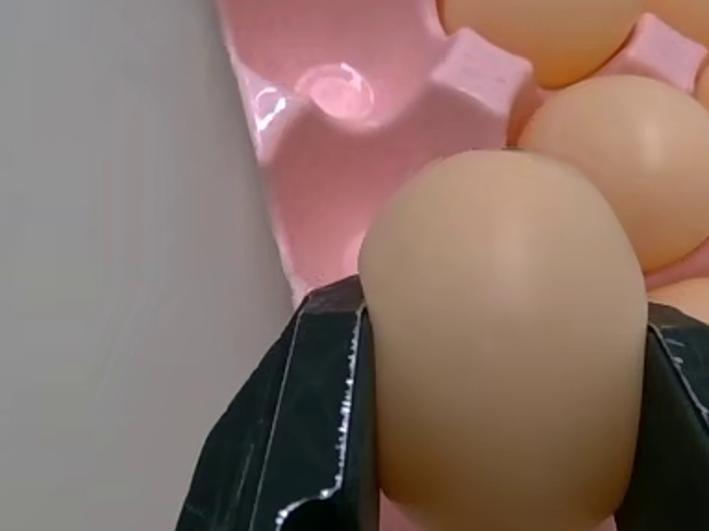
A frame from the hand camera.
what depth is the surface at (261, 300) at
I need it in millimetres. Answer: 156
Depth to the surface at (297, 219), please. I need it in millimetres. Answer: 134
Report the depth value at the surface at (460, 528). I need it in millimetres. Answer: 78
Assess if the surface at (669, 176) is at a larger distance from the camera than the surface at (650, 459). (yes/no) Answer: yes
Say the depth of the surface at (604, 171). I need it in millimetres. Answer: 128
